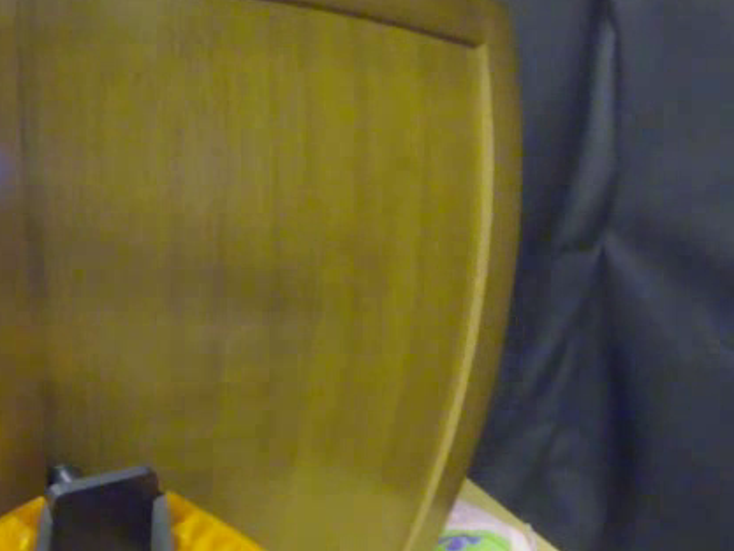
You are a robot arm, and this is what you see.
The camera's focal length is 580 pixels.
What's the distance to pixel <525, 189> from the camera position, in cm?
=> 90.1
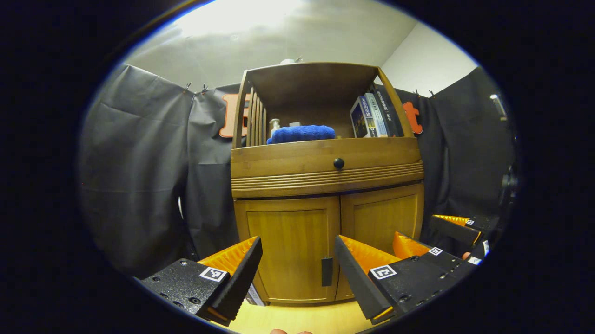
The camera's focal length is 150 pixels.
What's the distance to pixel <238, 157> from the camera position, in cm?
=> 35.3
